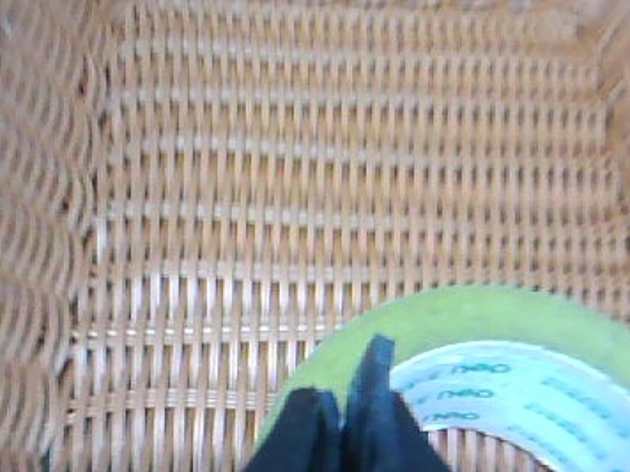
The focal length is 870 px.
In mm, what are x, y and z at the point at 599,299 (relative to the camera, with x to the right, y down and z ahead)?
(86, 19, 259)

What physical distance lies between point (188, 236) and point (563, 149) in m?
0.127

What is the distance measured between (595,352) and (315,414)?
100 mm

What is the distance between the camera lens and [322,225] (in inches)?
10.43

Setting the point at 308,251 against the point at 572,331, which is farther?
the point at 308,251

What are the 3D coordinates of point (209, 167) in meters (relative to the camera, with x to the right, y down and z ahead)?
(-0.033, -0.022, 0.274)

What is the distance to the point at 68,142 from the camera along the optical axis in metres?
0.260

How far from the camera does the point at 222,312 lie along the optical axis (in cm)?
24.8

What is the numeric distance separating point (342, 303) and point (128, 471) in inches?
2.93

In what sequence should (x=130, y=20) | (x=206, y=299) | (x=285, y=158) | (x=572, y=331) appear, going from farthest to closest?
1. (x=130, y=20)
2. (x=285, y=158)
3. (x=206, y=299)
4. (x=572, y=331)

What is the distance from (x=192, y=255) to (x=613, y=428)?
0.128 metres

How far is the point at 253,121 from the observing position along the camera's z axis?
0.285 metres

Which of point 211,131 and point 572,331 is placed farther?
point 211,131

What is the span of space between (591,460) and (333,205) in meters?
0.112

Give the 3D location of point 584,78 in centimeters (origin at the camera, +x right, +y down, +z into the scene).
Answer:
(9.5, -5.5, 30.4)

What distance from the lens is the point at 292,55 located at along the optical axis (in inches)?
11.80

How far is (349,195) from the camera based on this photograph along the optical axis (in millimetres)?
272

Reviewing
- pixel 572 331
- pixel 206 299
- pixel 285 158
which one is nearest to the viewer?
pixel 572 331

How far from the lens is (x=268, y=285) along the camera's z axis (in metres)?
0.253

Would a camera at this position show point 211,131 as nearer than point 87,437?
No

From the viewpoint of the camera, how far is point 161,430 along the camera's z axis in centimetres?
22.8

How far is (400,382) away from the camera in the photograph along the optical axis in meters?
0.188

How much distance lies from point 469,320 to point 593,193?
11.0 centimetres
